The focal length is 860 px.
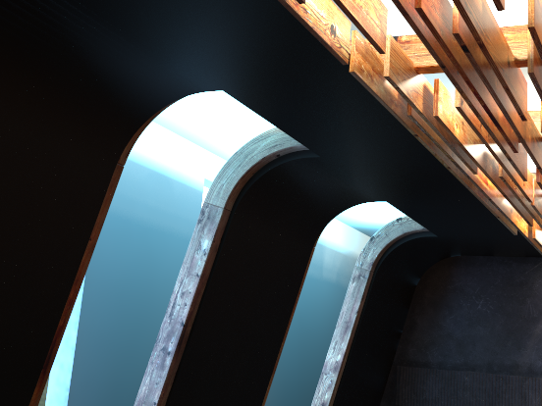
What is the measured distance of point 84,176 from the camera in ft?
15.4

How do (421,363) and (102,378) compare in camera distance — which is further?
(421,363)

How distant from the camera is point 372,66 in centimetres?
413

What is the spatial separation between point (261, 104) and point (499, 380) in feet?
20.3

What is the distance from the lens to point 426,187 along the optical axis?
265 inches

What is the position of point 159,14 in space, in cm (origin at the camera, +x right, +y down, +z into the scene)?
(-49, -83, 373)

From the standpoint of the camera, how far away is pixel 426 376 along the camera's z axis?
1026 centimetres

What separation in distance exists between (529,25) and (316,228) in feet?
14.3

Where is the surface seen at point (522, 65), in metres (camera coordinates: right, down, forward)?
(1.21, -0.66, 4.12)

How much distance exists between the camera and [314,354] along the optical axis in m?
10.8

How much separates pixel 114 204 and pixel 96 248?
1.35 feet

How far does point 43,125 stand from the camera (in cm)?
431

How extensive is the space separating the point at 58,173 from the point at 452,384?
6822mm

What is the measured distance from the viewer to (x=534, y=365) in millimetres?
9813

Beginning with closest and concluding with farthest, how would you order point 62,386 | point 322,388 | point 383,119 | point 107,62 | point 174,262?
1. point 107,62
2. point 383,119
3. point 62,386
4. point 174,262
5. point 322,388

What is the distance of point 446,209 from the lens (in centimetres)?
751

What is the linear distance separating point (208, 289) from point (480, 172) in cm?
209

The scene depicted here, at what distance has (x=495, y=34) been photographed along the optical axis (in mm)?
3656

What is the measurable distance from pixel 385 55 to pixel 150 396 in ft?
10.7

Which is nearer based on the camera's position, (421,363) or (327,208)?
(327,208)

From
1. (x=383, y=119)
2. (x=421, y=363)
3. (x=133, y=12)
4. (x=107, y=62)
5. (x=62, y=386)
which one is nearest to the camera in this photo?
(x=133, y=12)

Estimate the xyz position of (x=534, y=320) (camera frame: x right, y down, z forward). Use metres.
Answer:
(2.96, 1.30, 9.90)

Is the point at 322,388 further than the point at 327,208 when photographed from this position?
Yes
